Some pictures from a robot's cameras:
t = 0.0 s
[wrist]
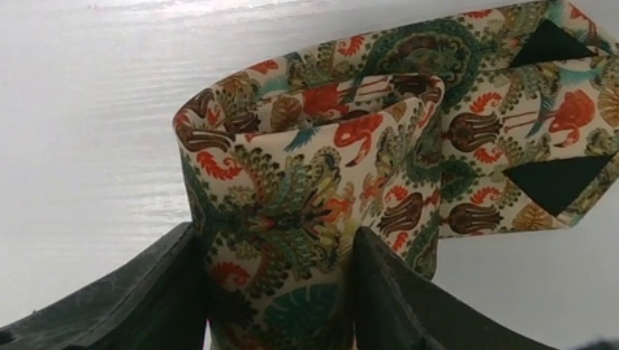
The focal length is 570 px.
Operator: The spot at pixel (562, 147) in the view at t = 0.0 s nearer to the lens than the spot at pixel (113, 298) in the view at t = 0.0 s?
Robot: no
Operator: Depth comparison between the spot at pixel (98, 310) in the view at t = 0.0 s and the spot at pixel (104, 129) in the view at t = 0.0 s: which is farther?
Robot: spot at pixel (104, 129) in the view at t = 0.0 s
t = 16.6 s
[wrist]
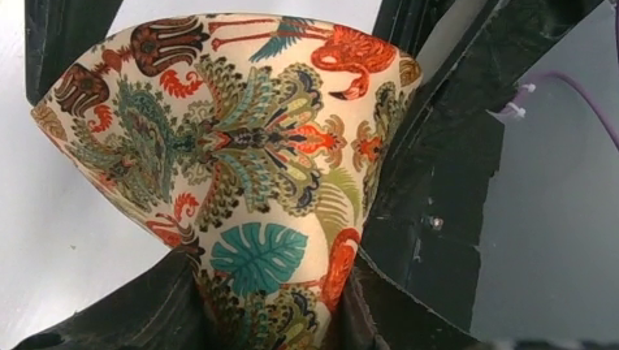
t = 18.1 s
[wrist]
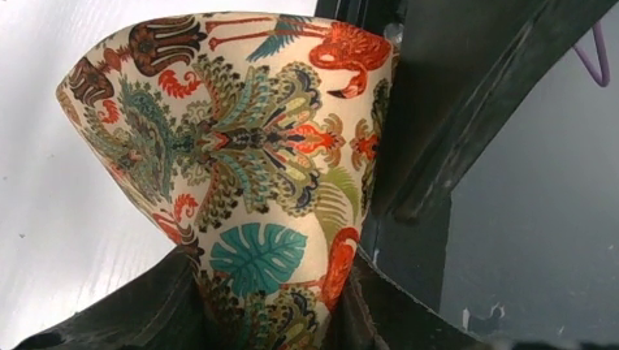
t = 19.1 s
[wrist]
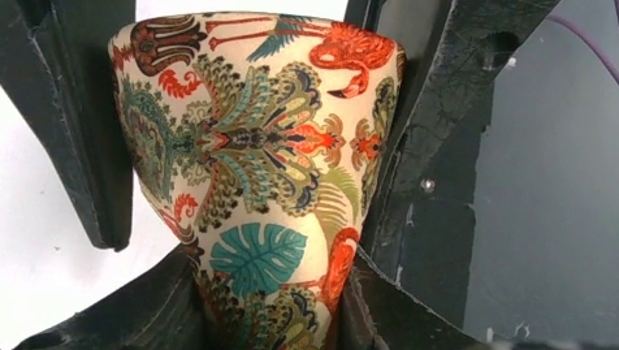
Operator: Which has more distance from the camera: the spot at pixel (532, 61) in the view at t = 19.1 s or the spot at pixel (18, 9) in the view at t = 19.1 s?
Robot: spot at pixel (532, 61) in the view at t = 19.1 s
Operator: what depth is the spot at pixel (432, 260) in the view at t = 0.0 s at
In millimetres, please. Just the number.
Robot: 183
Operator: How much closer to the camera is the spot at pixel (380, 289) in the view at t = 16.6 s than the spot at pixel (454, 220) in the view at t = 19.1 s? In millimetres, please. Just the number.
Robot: 355
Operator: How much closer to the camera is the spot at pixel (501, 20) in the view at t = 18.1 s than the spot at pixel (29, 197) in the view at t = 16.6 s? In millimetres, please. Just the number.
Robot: 199
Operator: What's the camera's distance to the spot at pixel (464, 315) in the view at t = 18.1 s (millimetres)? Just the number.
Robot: 452
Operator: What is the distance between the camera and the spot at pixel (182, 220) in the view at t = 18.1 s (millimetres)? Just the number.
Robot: 107
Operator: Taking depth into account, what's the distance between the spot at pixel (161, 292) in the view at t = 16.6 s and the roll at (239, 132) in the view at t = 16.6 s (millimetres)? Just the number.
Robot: 31
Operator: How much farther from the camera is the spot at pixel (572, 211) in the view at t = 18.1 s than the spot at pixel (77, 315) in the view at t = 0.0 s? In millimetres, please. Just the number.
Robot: 485
